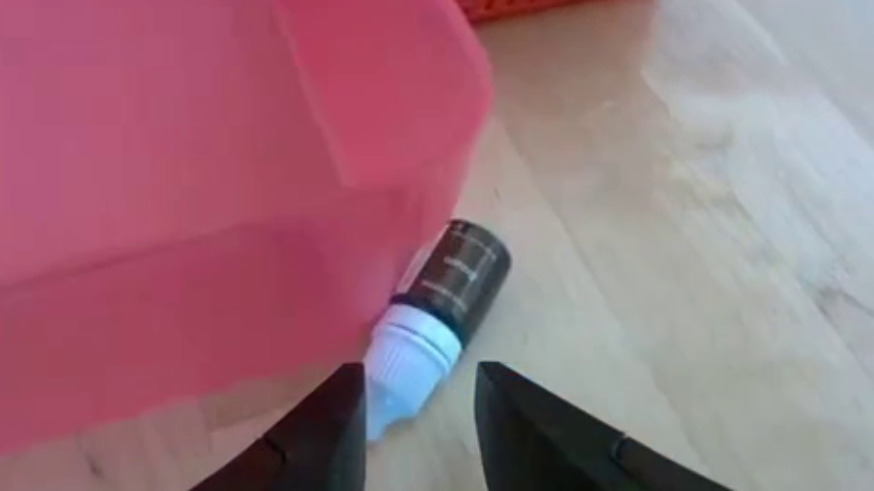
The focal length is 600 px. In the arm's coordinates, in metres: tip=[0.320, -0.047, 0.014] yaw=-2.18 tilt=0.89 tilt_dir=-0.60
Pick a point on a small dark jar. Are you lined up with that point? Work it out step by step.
Small dark jar: pixel (441, 299)
Where the gripper would land if lowered straight down: (415, 401)
Gap right in the picture ≈ 0.006 m
Gap up in the picture ≈ 0.020 m
Picture right, in the arm's axes = (cos(yaw), sin(yaw)) = (cos(-2.18), sin(-2.18)) = (-0.572, -0.820)
Picture up, in the arm's axes = (-sin(yaw), cos(yaw)) = (0.820, -0.572)
Move = gap right × picture right + gap up × picture up = 0.006 × (-0.572, -0.820) + 0.020 × (0.820, -0.572) = (0.013, -0.016) m
New position = tip + move = (0.320, -0.047) + (0.013, -0.016) = (0.333, -0.063) m
Length of the move = √(0.013² + (-0.016)²) = 0.021 m
Lined up (within 0.02 m)? 0.021 ≥ 0.02, so no
